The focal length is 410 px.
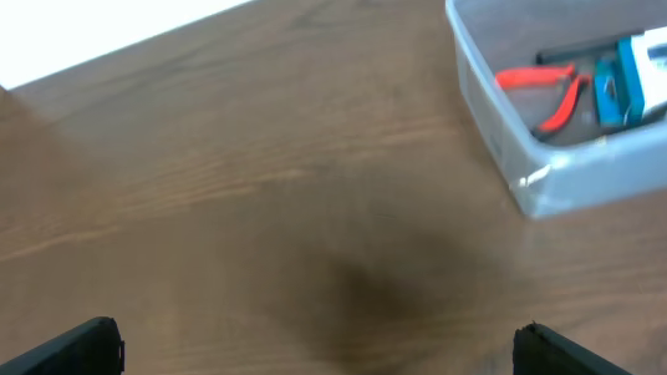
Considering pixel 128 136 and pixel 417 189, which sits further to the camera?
pixel 128 136

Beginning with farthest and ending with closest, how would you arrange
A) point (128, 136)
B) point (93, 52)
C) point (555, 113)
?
1. point (93, 52)
2. point (128, 136)
3. point (555, 113)

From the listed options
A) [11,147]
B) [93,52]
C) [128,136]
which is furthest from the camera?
[93,52]

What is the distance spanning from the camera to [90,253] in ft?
1.363

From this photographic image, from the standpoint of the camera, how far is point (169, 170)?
1.483 ft

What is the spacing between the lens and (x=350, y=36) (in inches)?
19.52

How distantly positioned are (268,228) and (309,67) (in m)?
0.212

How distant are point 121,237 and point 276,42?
304 millimetres

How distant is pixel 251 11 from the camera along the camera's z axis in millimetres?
583

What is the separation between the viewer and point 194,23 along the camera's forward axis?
610mm

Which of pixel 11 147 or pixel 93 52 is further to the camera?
pixel 93 52

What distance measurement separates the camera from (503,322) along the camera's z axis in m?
0.283

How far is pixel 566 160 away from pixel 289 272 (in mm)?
223

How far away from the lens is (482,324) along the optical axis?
0.285 m

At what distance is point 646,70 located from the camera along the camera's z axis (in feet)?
1.064

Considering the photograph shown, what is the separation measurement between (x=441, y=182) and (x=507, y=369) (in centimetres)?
15.5

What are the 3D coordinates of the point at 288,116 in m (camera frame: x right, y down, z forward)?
(-0.051, -0.078, 0.449)

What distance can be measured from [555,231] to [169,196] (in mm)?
366

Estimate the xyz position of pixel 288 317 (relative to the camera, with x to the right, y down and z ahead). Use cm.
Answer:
(-3.7, 10.5, 32.4)

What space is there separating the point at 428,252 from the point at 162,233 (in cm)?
26.3

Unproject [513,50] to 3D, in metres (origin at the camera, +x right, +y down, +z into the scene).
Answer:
(0.174, -0.133, 0.401)

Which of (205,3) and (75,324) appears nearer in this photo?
(75,324)

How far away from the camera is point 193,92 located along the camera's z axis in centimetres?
51.8
